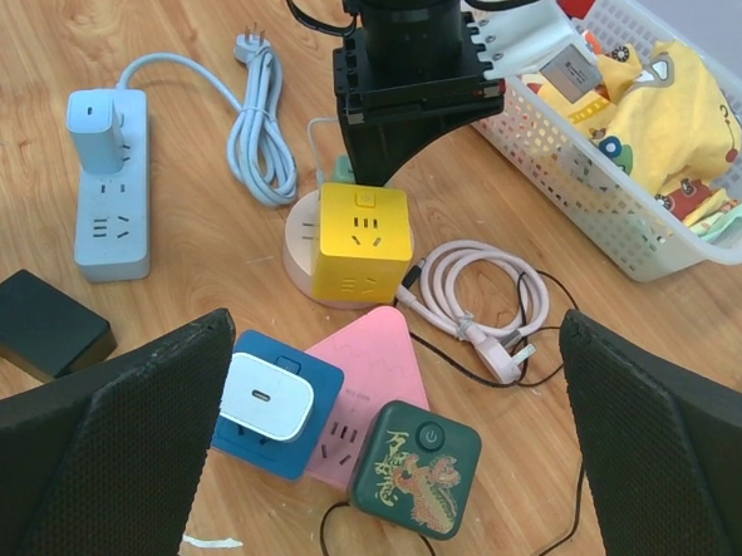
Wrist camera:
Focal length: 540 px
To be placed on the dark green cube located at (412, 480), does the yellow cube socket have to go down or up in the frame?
down

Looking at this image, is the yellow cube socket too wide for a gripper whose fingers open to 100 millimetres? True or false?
false

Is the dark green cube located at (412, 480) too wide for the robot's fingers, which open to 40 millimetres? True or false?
true

